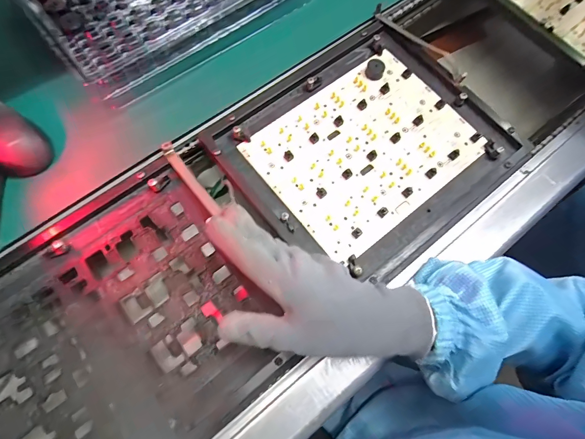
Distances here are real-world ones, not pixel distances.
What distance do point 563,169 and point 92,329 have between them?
537mm

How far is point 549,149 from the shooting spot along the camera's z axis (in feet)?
1.234

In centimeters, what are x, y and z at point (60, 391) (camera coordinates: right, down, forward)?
(-19.5, 14.5, 29.9)

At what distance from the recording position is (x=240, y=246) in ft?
0.924

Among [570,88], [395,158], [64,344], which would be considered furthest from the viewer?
[570,88]

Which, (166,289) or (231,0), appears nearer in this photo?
(166,289)

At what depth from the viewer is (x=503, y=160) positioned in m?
0.374

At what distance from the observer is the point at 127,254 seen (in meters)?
0.339

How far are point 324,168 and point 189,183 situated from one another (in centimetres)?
13.7

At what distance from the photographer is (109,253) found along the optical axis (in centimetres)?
33.8

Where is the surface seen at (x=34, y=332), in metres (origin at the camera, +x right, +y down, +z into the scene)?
(-0.229, 0.101, 0.315)

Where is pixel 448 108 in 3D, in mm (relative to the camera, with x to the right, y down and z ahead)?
(171, -122, 389)

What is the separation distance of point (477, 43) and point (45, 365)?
69.0cm

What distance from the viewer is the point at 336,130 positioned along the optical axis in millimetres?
386

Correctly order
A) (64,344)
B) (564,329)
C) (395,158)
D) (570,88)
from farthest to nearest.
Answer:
(570,88) → (395,158) → (64,344) → (564,329)

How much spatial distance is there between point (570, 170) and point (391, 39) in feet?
0.848

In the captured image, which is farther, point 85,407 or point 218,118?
point 218,118

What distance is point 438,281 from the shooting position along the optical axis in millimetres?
292

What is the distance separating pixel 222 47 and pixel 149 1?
8.3cm

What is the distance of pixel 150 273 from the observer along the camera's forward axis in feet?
1.099

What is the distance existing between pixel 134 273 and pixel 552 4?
564 millimetres

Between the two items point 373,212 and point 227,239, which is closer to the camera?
point 227,239

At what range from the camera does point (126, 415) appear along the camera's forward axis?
0.298m
